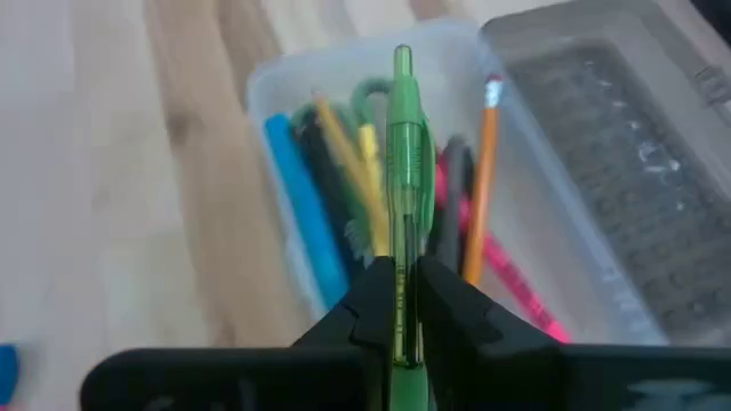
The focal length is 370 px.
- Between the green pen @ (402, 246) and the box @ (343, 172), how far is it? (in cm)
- 9.3 centimeters
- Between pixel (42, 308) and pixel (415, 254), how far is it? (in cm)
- 18.5 centimeters
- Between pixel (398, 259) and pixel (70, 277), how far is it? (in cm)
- 17.3 centimeters
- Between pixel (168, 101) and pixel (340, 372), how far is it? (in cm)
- 23.2 centimeters
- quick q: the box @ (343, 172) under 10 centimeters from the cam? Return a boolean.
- false
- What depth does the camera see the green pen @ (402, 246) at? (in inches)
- 4.1 inches
